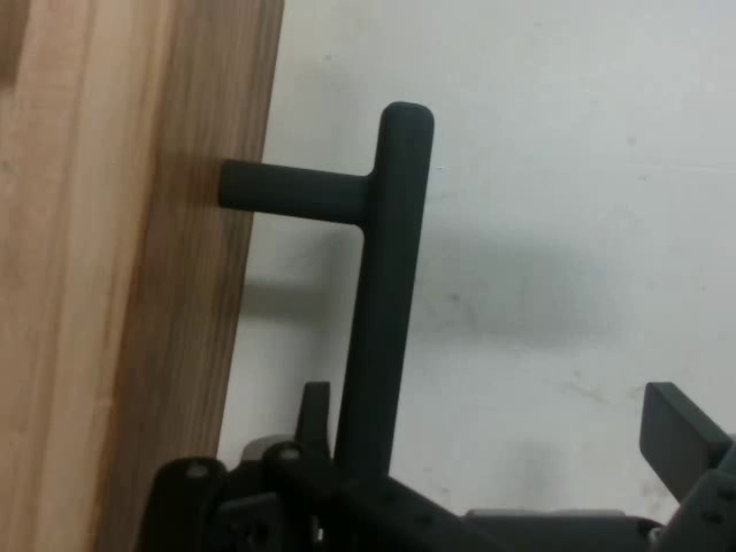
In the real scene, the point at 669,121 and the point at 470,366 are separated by 0.119 meters, point to point.
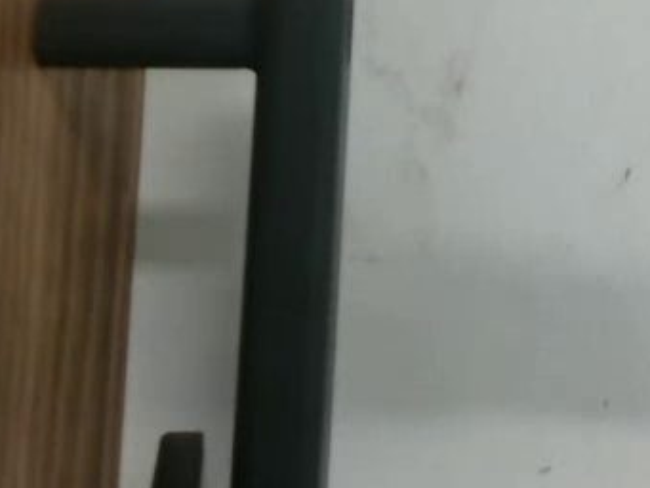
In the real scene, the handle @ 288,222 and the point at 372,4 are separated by 0.091 meters, point to point.
